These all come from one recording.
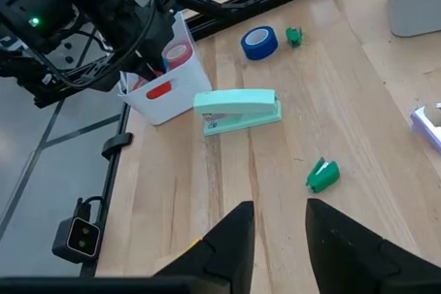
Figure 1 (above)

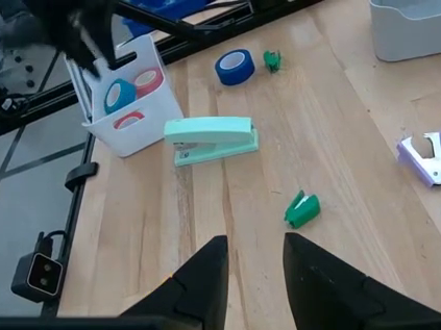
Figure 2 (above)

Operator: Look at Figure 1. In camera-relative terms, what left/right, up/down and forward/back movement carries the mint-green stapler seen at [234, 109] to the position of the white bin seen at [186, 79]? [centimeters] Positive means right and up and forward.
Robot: (-7.6, +5.6, +5.8)
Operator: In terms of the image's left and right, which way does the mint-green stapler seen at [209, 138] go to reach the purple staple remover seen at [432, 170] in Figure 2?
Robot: right
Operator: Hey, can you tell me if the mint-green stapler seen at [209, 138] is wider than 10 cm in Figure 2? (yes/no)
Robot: no
